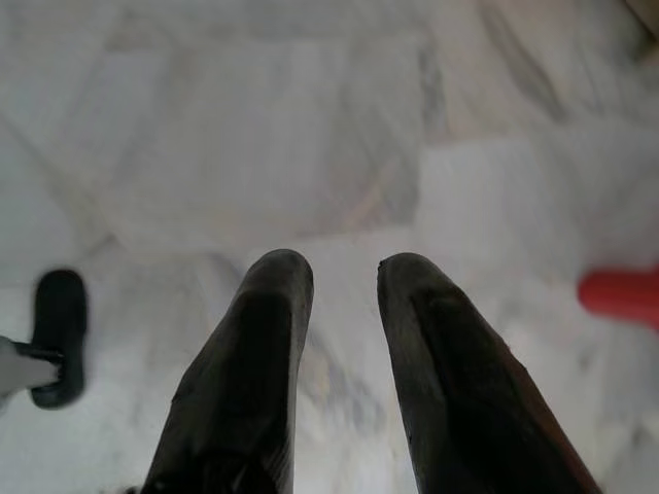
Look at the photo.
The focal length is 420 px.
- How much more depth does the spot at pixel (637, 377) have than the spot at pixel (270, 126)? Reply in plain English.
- The spot at pixel (637, 377) sits 4.5 inches further back.
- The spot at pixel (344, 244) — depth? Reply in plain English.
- I'd say 26.1 inches.
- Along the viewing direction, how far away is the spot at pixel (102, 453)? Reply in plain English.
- I'd estimate 23.8 inches.
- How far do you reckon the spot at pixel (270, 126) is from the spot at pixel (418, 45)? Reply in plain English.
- Straight line: 12.2 inches.
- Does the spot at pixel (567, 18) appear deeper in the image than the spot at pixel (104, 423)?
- Yes.
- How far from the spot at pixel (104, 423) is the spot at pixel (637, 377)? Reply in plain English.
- It comes to 36.9 inches.
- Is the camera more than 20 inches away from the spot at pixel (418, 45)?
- Yes.
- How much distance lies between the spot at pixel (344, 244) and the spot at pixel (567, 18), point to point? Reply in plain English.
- roughly 26.9 inches
